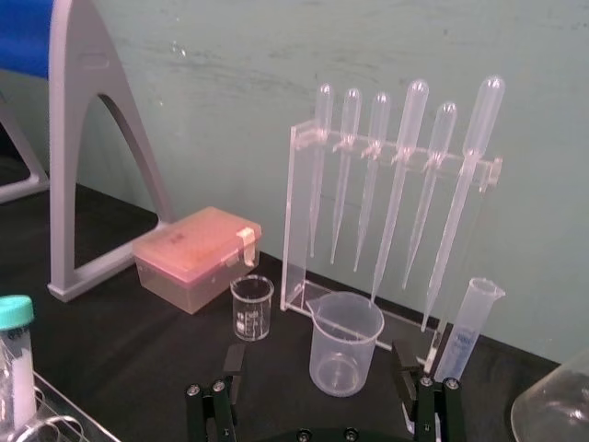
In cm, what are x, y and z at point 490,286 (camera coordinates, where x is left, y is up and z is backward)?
(-11.8, -3.7, -22.1)

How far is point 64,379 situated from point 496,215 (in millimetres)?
571

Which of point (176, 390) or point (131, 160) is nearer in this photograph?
point (176, 390)

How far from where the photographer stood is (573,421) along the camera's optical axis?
249 mm

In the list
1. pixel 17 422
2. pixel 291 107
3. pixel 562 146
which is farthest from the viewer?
pixel 291 107

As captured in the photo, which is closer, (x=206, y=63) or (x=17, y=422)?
(x=17, y=422)

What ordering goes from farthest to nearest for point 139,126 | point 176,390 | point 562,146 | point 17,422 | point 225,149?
point 225,149, point 562,146, point 139,126, point 176,390, point 17,422

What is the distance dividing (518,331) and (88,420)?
0.624m

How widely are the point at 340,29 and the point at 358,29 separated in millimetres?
29

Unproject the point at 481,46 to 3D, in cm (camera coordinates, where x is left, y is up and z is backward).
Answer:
(-24.3, 23.9, -47.5)

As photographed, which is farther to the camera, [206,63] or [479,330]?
[206,63]

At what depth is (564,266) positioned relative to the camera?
527mm

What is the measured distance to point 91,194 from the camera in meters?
0.581

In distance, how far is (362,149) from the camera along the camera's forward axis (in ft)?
0.962

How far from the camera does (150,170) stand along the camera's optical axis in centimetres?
41.2

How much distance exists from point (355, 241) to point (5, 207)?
0.556 metres

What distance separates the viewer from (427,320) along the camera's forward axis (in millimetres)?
374

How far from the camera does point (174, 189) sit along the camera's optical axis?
2.993 ft

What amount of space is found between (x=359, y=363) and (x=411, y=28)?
0.464 meters

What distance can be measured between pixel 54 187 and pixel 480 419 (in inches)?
16.41

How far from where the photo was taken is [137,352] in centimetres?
32.1

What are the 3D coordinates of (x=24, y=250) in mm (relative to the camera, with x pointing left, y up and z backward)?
(338, -29, -443)

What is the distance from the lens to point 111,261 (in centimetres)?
40.6
